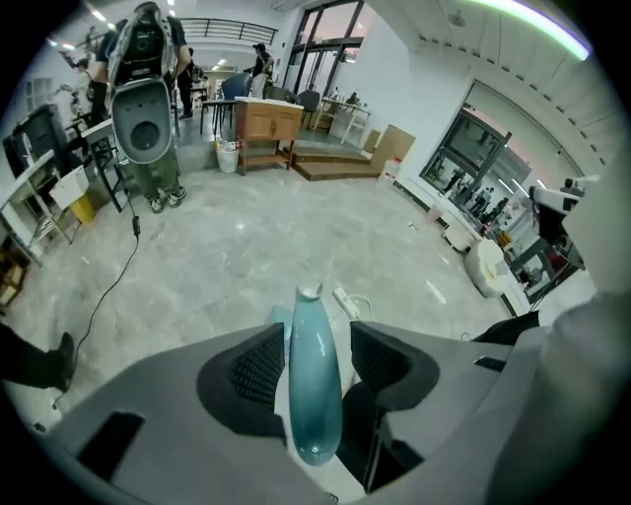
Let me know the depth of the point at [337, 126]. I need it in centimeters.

268.0cm from the camera.

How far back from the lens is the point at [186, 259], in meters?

Roughly 0.712m from the viewpoint.

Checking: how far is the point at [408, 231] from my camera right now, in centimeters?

Depth: 163.4cm.

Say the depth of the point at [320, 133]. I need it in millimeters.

Roughly 2586mm from the viewpoint.

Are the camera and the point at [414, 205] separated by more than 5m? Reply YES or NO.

NO

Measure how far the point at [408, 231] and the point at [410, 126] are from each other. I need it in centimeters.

It's about 205.5cm.

